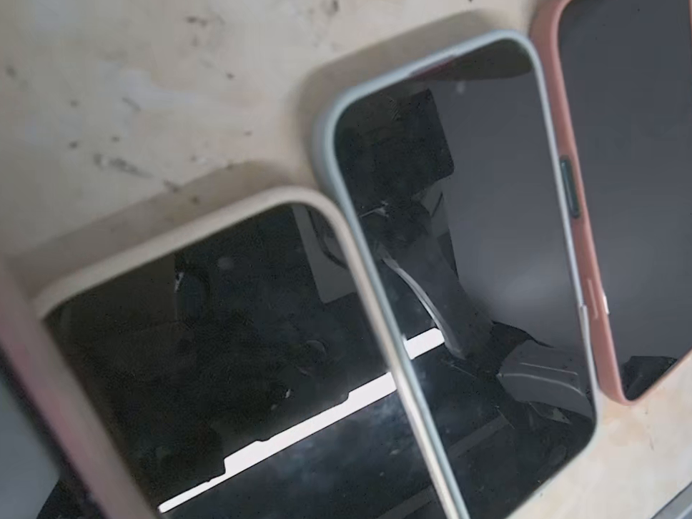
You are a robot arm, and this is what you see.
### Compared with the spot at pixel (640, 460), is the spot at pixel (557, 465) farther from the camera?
No.

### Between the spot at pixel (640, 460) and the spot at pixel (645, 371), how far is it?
2.2 inches.

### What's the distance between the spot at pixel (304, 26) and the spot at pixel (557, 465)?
6.4 inches.

